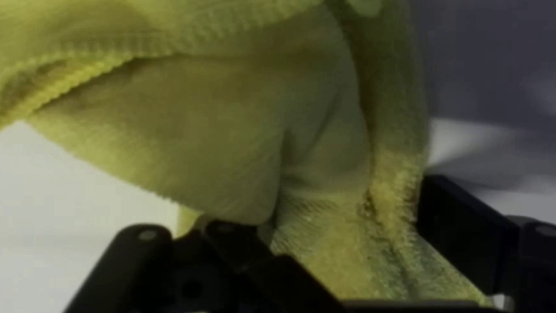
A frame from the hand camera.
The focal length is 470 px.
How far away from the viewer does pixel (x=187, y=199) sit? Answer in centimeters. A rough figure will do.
12 cm
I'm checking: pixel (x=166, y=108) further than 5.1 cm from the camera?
yes
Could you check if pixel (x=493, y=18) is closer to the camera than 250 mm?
yes
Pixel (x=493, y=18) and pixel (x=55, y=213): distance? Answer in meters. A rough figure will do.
0.18 m
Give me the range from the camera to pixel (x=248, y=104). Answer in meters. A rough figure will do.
0.12 m
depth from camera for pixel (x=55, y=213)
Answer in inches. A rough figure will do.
8 in
